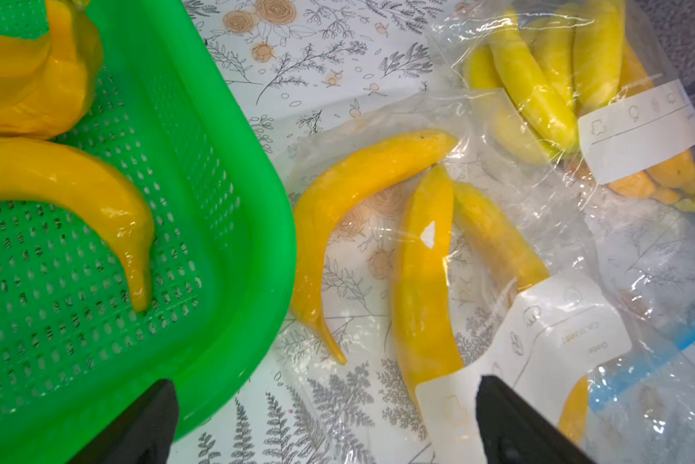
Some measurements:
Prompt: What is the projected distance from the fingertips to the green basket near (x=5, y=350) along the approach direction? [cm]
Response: roughly 6.2 centimetres

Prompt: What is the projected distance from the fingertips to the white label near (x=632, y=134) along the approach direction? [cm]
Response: roughly 17.9 centimetres

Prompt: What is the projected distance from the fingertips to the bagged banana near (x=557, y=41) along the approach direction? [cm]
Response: roughly 23.3 centimetres

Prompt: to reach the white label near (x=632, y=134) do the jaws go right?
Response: yes

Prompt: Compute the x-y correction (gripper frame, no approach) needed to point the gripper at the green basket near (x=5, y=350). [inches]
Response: 6.7 inches left and 2.2 inches down

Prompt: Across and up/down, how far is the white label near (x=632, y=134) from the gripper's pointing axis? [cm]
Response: 23.3 centimetres right and 2.3 centimetres up

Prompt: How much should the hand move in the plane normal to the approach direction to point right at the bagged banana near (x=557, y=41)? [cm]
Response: 19.2 centimetres right and 8.0 centimetres up

